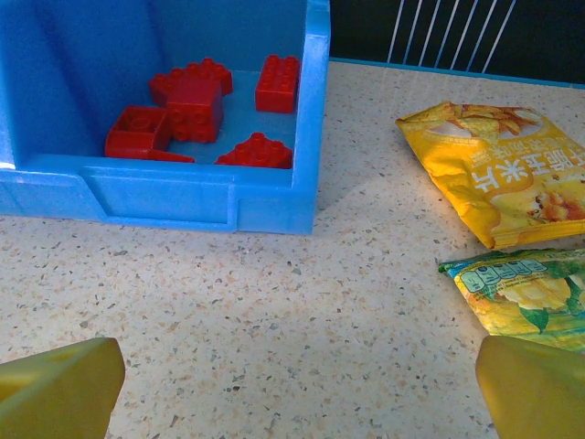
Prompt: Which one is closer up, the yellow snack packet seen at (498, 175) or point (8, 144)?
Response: Point (8, 144)

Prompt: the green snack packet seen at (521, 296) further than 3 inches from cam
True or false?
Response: True

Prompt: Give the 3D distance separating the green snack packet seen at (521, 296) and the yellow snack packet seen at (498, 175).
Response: Approximately 4 inches

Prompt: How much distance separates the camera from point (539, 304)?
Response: Approximately 7 inches

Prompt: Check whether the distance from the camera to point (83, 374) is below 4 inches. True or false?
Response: True

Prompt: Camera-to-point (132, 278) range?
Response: Approximately 8 inches

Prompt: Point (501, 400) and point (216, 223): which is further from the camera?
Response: Point (216, 223)

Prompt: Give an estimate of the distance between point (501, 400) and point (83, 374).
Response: Approximately 4 inches

